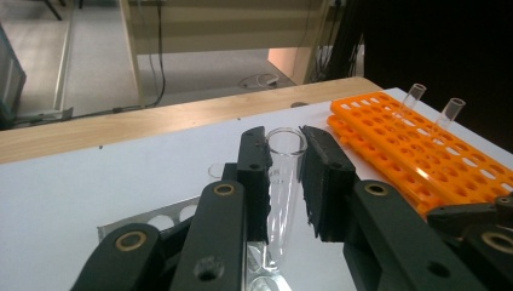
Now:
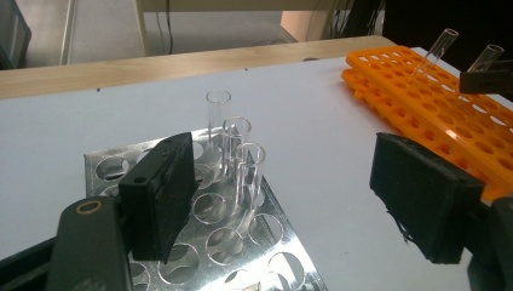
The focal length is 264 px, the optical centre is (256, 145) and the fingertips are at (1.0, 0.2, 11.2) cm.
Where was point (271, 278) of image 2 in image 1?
out of view
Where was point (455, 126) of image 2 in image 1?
[431, 170]
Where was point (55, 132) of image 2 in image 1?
[61, 194]
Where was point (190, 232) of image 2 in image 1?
out of view
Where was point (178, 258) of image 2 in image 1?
out of view
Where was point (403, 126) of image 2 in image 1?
[385, 169]
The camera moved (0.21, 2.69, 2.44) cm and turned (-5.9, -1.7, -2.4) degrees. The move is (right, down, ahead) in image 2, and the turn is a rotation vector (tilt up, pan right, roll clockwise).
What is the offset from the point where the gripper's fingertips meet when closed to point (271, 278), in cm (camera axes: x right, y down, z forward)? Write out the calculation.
Match in image 1: out of view, so can't triangulate
Depth by eye ≈ 12.7 cm
Right of the camera = (x - centre x) × depth / focal length = (271 - 256) × 12.7 / 264 = 0.7 cm
Down from the camera = (y - centre y) × depth / focal length = (278 - 145) × 12.7 / 264 = 6.4 cm
From the fingertips = (right, down, depth) - fingertips = (0.7, 6.4, 12.7) - (1.0, 0.2, 11.2) = (-0.3, 6.2, 1.5) cm
Would the fingertips close on that exact spot? no
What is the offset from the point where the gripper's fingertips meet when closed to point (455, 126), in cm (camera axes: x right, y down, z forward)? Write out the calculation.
Match in image 1: (431, 170)
Lens distortion: small
Without the rotation = (431, 170) rotated by (5.9, 1.7, 2.4) degrees = (441, 151)
Parallax in y = 151 - 126 = 25 px
Pixels from centre = 151 - 145 = 6 px
Depth = (focal length × move down - pixels from centre × move ahead) / parallax = (264 × 2.69 - 6 × 2.44) / 25 = (710.16 - 14.64) / 25 = 695.52 / 25 = 27.8 cm
Right of the camera ≈ 21.2 cm
Down from the camera ≈ -2.0 cm
From the fingertips = (right, down, depth) - fingertips = (21.2, -2.0, 27.8) - (1.0, 0.2, 11.2) = (20.2, -2.2, 16.6) cm
Would the fingertips close on that exact spot? no
